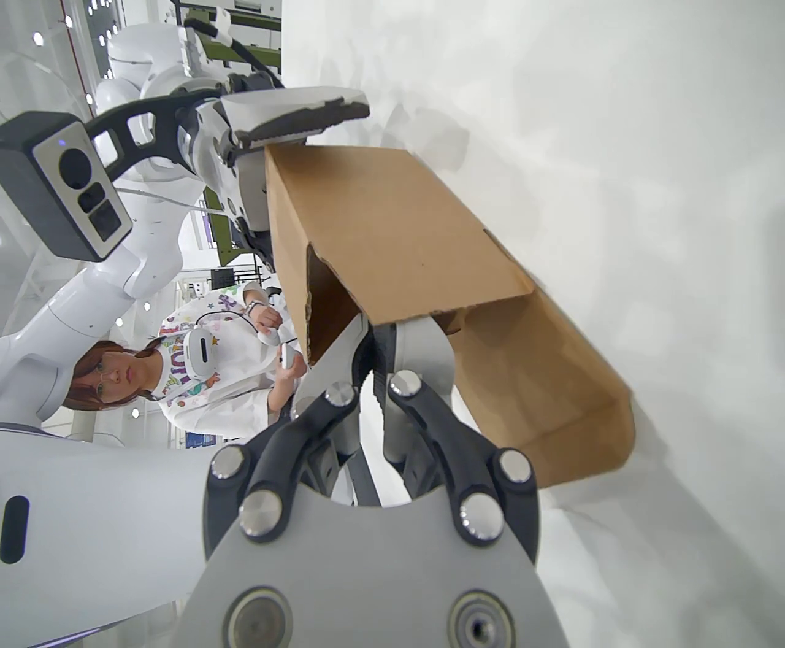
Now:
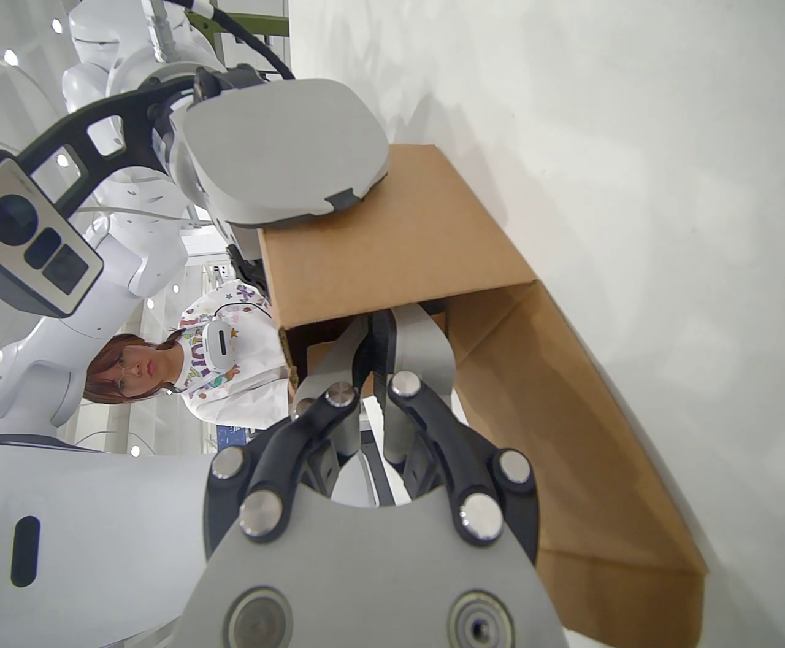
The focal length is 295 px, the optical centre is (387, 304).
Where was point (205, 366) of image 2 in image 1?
[185, 373]
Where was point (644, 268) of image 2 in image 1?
[506, 214]
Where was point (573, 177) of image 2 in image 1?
[472, 170]
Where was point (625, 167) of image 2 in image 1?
[494, 161]
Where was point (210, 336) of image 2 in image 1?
[192, 344]
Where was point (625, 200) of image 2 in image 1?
[495, 179]
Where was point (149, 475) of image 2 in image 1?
[135, 464]
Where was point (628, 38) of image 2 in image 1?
[492, 93]
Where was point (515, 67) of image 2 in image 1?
[443, 107]
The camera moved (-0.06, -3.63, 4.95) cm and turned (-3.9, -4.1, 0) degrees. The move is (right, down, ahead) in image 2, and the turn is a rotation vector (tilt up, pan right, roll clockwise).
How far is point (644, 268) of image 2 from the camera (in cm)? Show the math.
In image 1: (506, 214)
Lens distortion: too large to triangulate
Estimated depth ≈ 6.1 cm
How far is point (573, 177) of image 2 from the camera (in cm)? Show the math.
In image 1: (472, 170)
Lens distortion: small
With the camera's turn undone = (472, 170) rotated by (3.9, 4.1, 0) degrees = (499, 141)
Shift in x = 499 − 573 = -74 px
Pixels from centre = 499 − 387 = 112 px
Depth = (focal length × move right − pixels from centre × move ahead) ÷ shift = (295 × (-0.06) − 112 × 4.95) ÷ (-74) = (-17.7 − 554.4) ÷ (-74) = -572.1 ÷ (-74) = 7.7 cm
